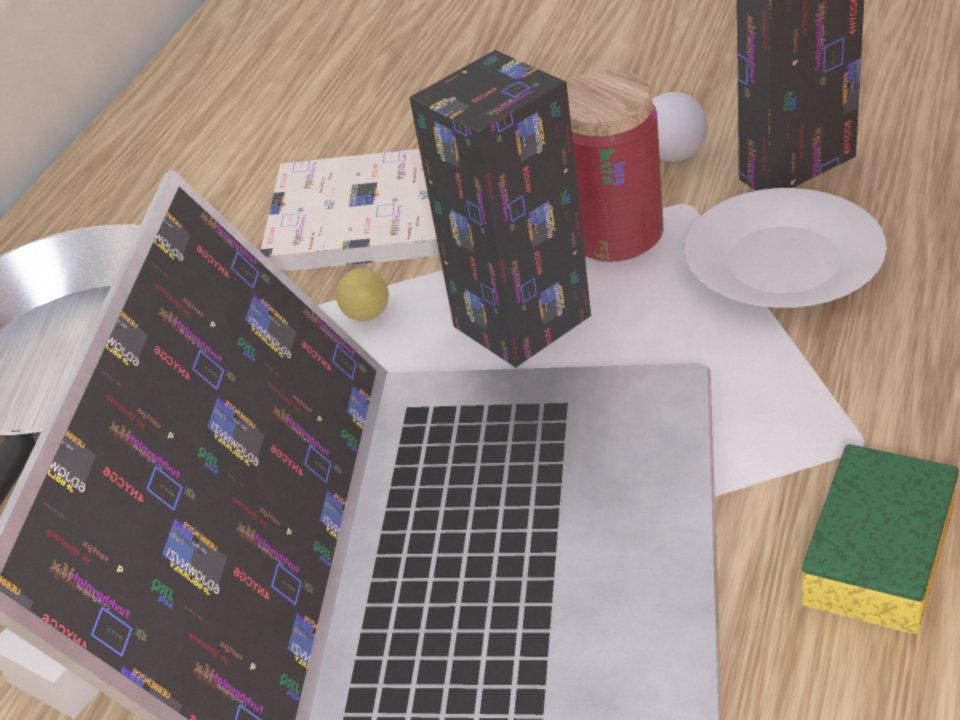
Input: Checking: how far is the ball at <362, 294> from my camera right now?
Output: ~101 cm
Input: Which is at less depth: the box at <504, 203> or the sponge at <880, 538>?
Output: The sponge
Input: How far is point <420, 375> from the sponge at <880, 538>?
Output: ~34 cm
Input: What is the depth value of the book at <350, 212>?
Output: ~112 cm
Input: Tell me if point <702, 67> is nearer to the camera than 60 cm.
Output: No
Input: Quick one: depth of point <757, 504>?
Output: ~85 cm
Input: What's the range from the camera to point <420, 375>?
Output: ~96 cm
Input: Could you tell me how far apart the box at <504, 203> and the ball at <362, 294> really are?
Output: ~17 cm
